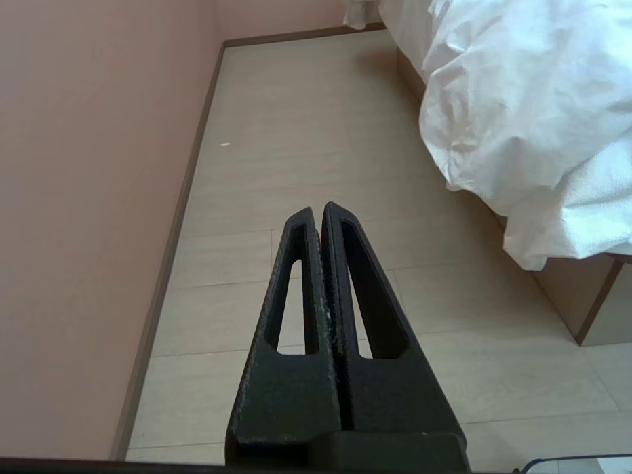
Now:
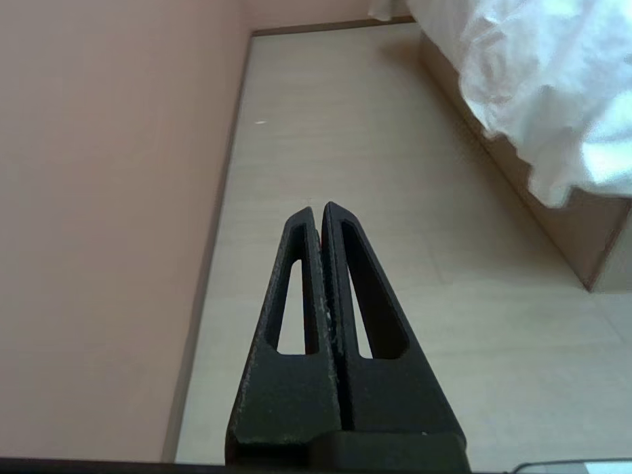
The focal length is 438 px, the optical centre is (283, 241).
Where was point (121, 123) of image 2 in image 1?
[1, 194]
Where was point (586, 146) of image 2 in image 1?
[566, 212]
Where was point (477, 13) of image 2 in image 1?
[439, 38]
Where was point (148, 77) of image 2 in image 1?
[52, 127]
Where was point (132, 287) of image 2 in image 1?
[23, 392]
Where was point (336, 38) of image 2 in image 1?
[311, 48]
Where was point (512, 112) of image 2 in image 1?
[477, 165]
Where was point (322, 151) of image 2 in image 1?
[289, 177]
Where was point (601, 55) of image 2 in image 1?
[580, 103]
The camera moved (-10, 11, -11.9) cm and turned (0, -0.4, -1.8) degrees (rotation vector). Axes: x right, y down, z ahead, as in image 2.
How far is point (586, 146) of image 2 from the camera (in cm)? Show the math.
Same point in image 1: (566, 212)
Lens distortion: small
With the camera's turn undone = (566, 212) rotated by (0, 0.4, 1.8) degrees = (571, 221)
Disparity in y = 221 - 146 = 75 px
Pixels from centre = 221 - 241 = -20 px
Depth = (focal length × move down - pixels from centre × move ahead) / disparity = (438 × 11 - (-20) × (-11.9)) / 75 = (4818 - 238) / 75 = 4580 / 75 = 61.1 cm
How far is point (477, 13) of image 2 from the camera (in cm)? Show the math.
Same point in image 1: (439, 38)
Lens distortion: small
With the camera's turn undone = (439, 38) rotated by (0, 0.4, 1.8) degrees = (449, 43)
Disparity in y = 43 - 13 = 30 px
Pixels from centre = 43 - 241 = -198 px
Depth = (focal length × move down - pixels from centre × move ahead) / disparity = (438 × 11 - (-198) × (-11.9)) / 30 = (4818 - 2356.2) / 30 = 2461.8 / 30 = 82.1 cm
